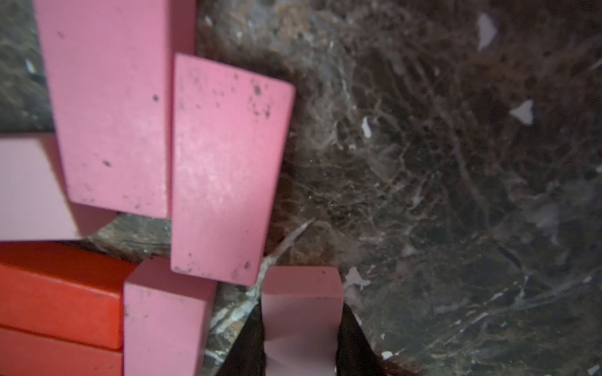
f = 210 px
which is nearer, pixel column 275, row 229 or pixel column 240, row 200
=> pixel column 240, row 200
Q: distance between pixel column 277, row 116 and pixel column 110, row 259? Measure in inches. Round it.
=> 3 inches
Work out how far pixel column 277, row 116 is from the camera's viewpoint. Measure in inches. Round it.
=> 2 inches
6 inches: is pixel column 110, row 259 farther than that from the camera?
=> no
